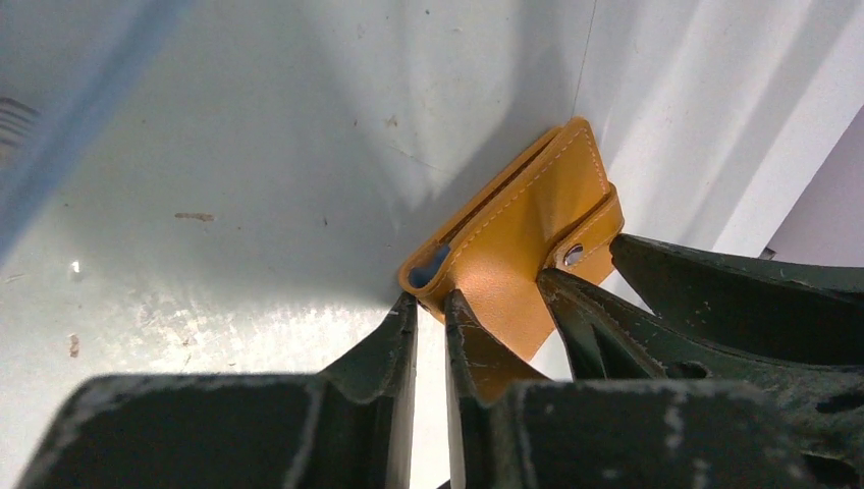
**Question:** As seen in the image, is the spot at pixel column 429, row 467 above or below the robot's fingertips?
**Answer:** The spot at pixel column 429, row 467 appears below the robot's fingertips in the image.

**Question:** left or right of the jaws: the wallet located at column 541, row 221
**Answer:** Right, as far as I can tell.

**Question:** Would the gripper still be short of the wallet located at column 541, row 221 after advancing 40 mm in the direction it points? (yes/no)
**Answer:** No

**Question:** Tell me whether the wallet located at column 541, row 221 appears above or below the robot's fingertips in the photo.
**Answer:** In the photo, the wallet located at column 541, row 221 is above the robot's fingertips.

